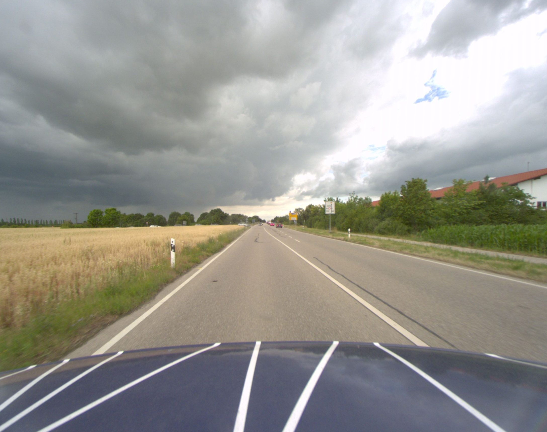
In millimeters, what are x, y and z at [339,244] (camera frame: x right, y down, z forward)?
(4611, 2078, 16582)

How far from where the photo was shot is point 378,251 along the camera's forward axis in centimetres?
1300

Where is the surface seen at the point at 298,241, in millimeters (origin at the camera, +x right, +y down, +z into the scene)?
(1988, 2161, 19160)

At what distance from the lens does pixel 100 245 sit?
8.84 m

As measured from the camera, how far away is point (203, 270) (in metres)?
8.16

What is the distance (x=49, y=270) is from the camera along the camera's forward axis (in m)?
5.05

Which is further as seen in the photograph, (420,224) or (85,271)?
(420,224)

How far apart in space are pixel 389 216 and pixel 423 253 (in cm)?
2227

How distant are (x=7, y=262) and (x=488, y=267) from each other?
1382 centimetres

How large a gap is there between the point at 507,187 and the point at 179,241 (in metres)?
37.6

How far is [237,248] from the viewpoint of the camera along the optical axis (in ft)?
49.5

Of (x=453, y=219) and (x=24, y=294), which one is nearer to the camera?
(x=24, y=294)

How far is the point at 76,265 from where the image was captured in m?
6.11

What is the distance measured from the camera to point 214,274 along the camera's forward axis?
7379mm

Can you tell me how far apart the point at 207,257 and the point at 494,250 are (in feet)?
51.2

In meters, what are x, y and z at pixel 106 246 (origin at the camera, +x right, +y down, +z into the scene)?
(-6.41, 1.17, 8.33)

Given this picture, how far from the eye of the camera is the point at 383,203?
32243 millimetres

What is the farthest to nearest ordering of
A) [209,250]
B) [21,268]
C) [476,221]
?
[476,221] > [209,250] > [21,268]

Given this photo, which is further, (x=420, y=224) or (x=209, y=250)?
(x=420, y=224)

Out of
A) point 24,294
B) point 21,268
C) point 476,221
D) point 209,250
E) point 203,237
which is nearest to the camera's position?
point 24,294

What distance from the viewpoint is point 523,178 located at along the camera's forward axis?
35.5 metres

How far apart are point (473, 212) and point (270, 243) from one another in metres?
24.2

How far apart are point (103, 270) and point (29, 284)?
156 cm
